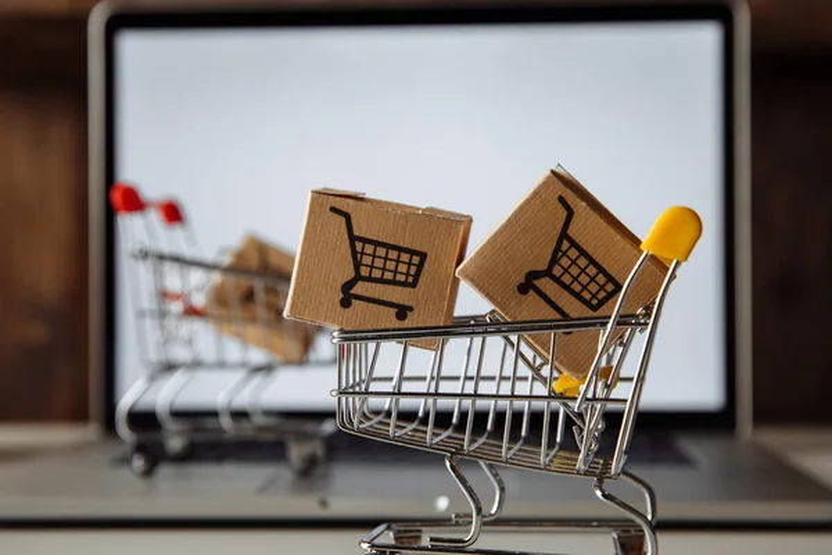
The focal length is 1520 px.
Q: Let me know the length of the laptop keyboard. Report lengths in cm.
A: 26.1
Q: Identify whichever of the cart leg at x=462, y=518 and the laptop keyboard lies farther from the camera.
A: laptop keyboard
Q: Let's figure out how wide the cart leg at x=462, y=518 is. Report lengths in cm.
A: 1.8
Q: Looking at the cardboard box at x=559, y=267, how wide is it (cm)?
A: 5.0
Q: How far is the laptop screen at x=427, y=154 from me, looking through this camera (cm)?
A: 76.4
